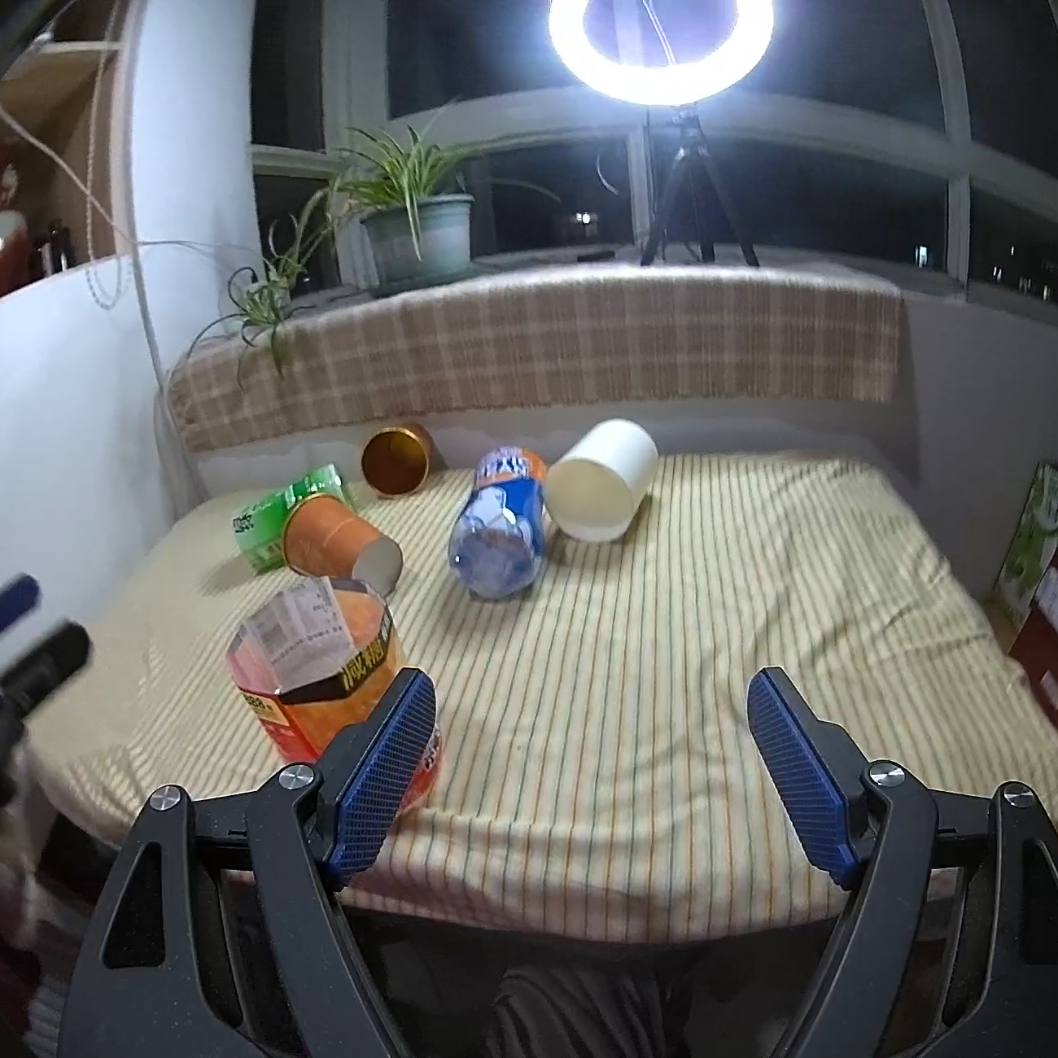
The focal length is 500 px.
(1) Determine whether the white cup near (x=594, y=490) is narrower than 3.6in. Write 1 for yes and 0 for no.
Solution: 1
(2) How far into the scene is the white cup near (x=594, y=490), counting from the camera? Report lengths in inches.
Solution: Depth: 14.4in.
